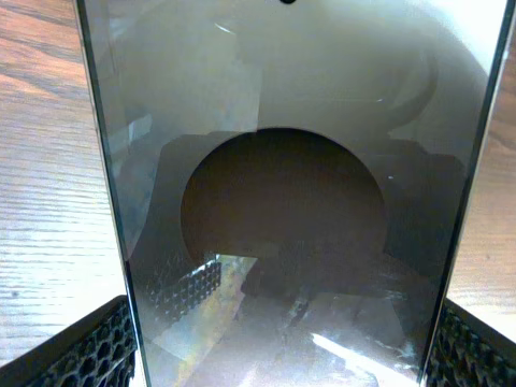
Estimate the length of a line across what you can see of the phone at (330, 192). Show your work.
Actual span: about 8.7 cm
Edges: (110, 192), (469, 192)
Span in pixels = 469 - 110 = 359 px
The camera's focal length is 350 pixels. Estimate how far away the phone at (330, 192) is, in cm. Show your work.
Depth = focal length * actual span / span in pixels = 350 * 8.7 / 359 = 8.5 cm
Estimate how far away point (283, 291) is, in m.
0.094
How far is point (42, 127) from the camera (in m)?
0.189
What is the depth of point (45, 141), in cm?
19.1
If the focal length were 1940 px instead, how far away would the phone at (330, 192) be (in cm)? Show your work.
Depth = focal length * actual span / span in pixels = 1940 * 8.7 / 359 = 47.0 cm
